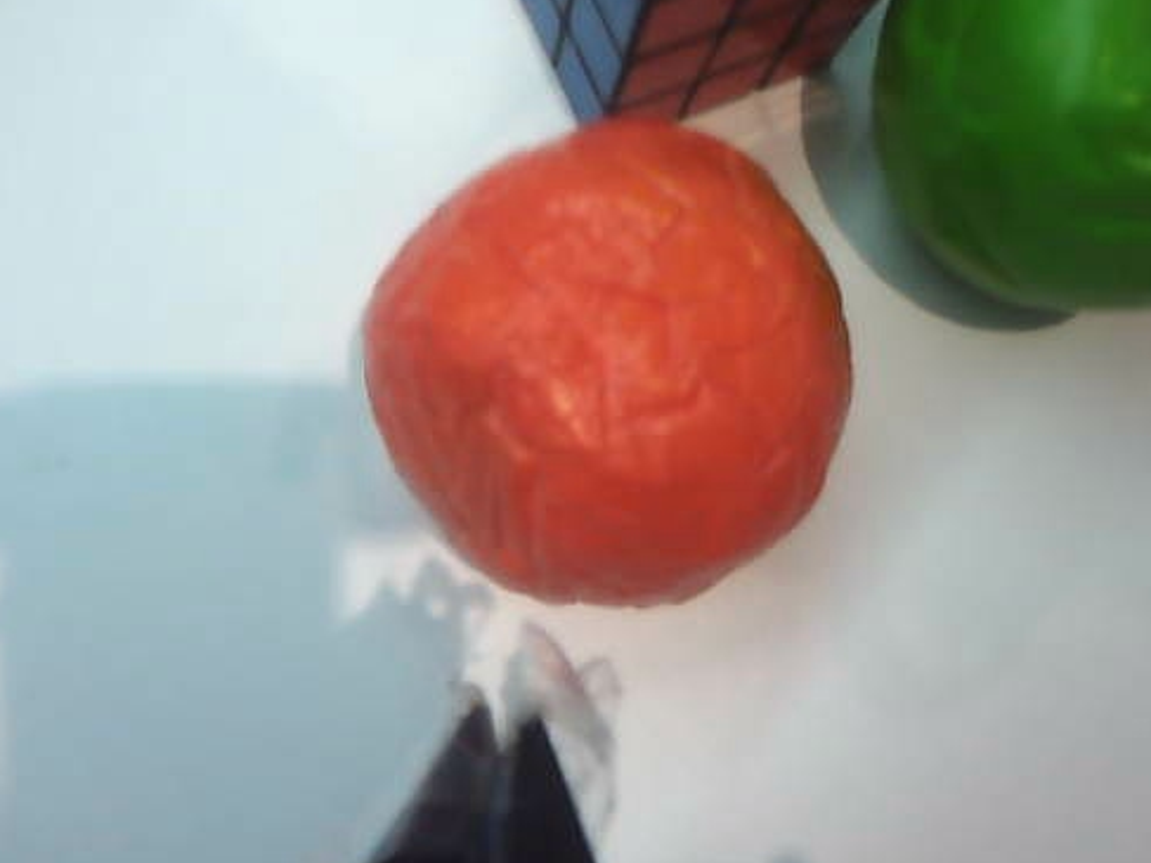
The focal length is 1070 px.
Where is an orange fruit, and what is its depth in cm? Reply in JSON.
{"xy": [608, 355], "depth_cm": 13.2}
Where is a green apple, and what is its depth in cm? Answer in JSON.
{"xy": [1107, 91], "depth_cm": 15.8}
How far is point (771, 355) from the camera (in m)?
0.137
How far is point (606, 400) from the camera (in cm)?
13.2
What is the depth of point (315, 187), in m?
0.202
